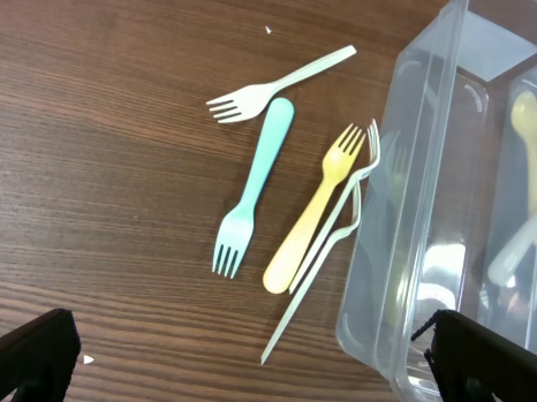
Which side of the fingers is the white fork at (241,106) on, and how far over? From here, 1.2 cm to the left.
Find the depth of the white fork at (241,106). Looks like 31.4 cm.
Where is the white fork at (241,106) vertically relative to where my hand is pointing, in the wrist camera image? Roughly 0.1 cm up.
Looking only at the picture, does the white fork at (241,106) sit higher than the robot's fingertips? Yes.
